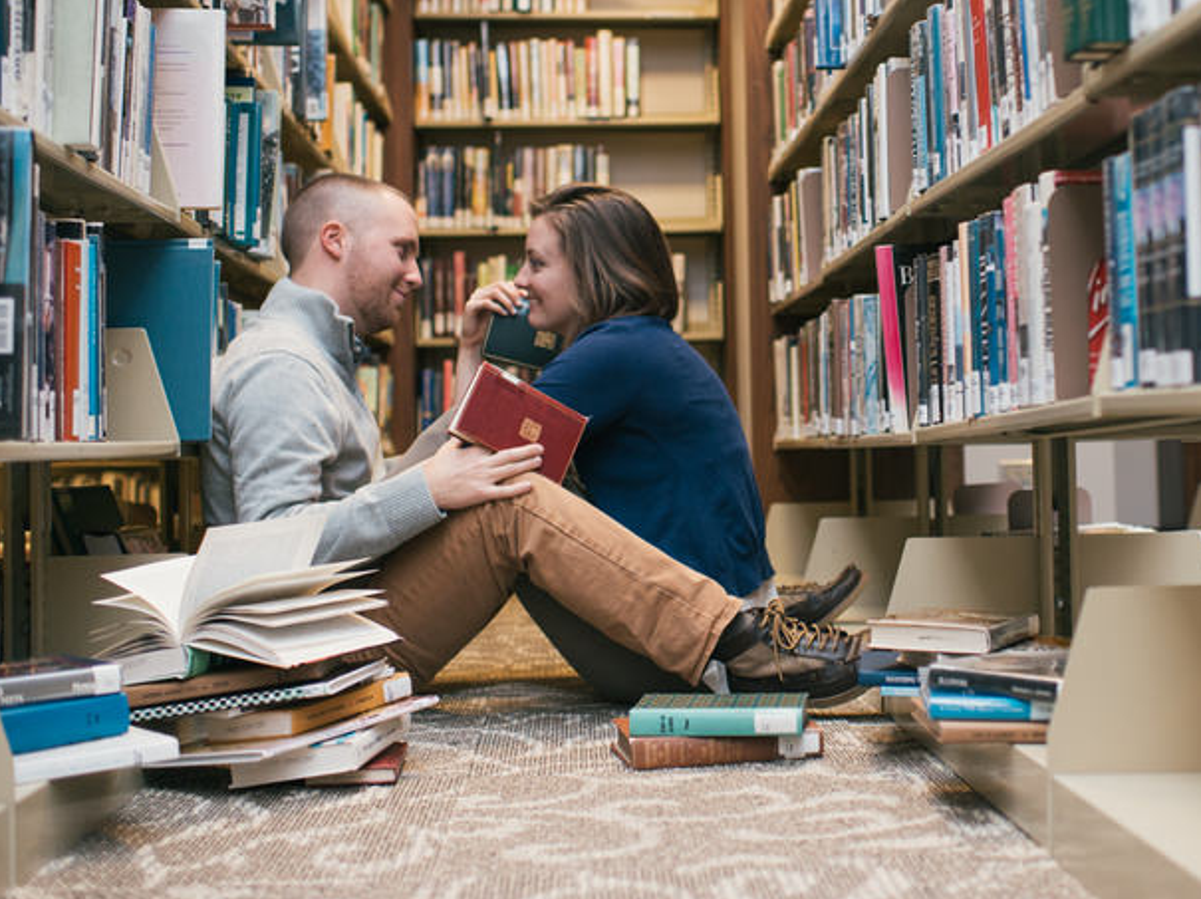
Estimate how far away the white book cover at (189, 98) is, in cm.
226.2
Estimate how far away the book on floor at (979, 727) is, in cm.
154.1
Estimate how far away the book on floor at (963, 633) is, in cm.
188.4
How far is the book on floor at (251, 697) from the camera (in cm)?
167.7
